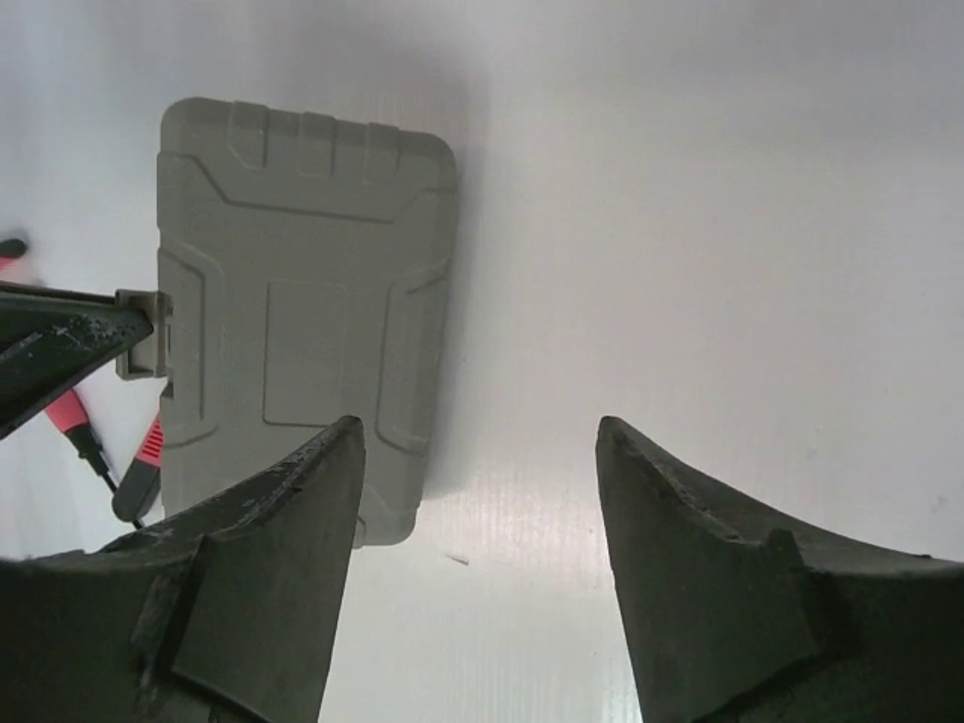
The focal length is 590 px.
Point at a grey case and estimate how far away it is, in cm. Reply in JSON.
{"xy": [306, 225], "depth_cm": 25.3}
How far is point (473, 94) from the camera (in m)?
0.274
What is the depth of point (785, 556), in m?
0.065
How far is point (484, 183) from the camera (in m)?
0.279
